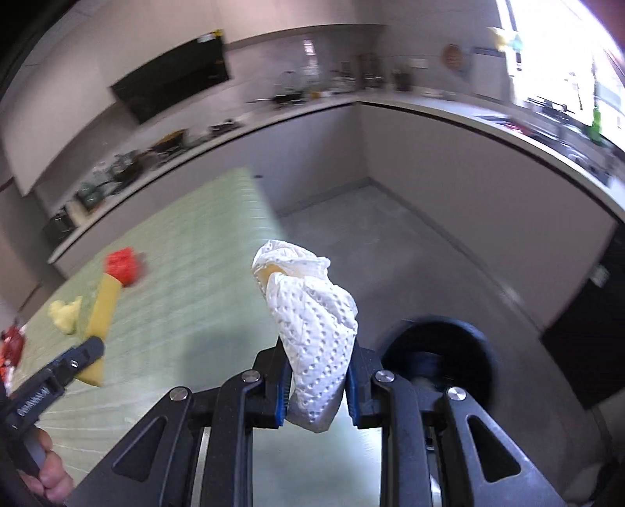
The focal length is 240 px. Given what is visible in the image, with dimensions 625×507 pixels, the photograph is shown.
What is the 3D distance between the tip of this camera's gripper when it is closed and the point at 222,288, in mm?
169

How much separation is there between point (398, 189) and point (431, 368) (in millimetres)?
1463

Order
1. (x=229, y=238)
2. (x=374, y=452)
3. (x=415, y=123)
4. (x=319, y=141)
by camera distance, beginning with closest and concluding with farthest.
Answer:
(x=374, y=452)
(x=229, y=238)
(x=415, y=123)
(x=319, y=141)

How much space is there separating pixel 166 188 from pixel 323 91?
148.8cm

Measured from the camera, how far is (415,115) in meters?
1.034

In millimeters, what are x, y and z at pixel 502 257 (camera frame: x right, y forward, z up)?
(952, 938, 54)

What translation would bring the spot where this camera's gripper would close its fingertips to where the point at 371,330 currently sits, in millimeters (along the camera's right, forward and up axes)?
(272, 962, -261)

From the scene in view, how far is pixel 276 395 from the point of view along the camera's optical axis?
70mm

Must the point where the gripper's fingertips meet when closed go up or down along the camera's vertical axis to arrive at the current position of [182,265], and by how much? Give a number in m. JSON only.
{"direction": "up", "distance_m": 0.040}

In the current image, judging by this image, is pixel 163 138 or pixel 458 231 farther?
pixel 163 138

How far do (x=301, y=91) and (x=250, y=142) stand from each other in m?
0.654

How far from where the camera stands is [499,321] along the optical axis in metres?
0.915

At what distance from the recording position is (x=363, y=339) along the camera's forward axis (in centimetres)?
107.5

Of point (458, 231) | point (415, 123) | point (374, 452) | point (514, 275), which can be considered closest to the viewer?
point (374, 452)

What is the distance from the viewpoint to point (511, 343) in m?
0.824

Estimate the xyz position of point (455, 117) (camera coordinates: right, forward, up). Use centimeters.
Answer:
(65.6, 80.3, 69.5)

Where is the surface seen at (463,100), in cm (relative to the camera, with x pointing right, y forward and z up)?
(98.6, 106.0, 110.7)

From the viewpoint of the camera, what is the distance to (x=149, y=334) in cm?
23.5

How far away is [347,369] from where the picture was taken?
85 millimetres

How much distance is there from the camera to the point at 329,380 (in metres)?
0.081

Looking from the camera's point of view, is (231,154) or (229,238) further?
(231,154)

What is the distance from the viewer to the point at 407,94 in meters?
1.336

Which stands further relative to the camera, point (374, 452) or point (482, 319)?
point (482, 319)

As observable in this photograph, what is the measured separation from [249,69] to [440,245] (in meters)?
1.982

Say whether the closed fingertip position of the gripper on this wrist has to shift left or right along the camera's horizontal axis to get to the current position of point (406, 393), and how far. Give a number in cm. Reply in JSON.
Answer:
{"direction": "right", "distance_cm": 2.9}

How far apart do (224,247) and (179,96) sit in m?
1.901

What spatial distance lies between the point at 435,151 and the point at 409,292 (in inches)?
30.66
